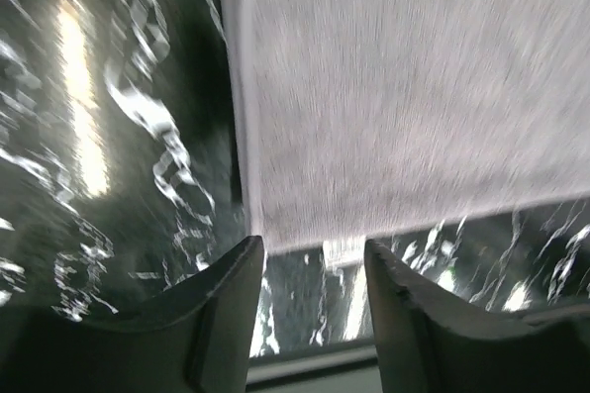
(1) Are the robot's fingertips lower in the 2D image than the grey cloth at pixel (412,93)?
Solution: Yes
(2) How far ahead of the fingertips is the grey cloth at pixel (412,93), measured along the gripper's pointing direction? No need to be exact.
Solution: 9 centimeters
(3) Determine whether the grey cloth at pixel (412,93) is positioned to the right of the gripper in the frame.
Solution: Yes
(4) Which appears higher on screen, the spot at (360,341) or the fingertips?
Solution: The fingertips
